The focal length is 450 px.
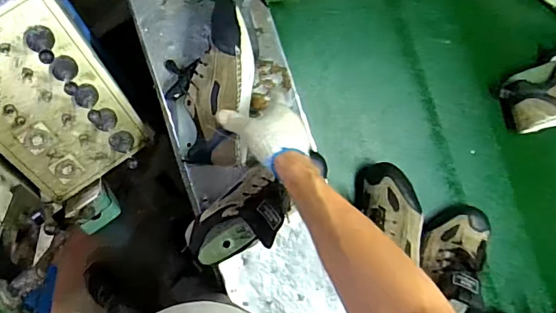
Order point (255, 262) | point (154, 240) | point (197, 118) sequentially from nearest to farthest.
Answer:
point (197, 118) → point (255, 262) → point (154, 240)

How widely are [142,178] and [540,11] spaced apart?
1097mm

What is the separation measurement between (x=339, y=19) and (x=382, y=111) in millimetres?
193

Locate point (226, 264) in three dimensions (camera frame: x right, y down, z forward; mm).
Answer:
(-91, 185, 766)

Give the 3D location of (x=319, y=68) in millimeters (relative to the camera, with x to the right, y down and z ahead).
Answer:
(74, -165, 848)

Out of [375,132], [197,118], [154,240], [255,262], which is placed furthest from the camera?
[154,240]

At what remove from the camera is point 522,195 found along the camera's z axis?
3.509 feet

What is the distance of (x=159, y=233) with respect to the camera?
1.380 meters

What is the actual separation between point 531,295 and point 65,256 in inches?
47.45

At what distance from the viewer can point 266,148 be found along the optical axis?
59.8 cm

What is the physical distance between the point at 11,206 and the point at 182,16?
0.415m

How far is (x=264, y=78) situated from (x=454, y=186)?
430 millimetres

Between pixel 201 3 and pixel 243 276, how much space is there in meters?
0.481

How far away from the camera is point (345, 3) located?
2.697 feet

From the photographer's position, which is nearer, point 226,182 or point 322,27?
point 226,182

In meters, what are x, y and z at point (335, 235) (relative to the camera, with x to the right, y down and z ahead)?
(0.061, 0.087, 0.506)

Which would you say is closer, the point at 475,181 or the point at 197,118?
the point at 197,118

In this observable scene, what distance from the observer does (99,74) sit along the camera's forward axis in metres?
0.732

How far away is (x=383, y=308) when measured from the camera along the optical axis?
0.443 m

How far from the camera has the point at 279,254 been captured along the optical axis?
2.579 ft

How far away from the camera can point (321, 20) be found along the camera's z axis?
33.09 inches

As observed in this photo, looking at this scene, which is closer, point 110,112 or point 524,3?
point 110,112

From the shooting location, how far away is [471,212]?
0.861 metres
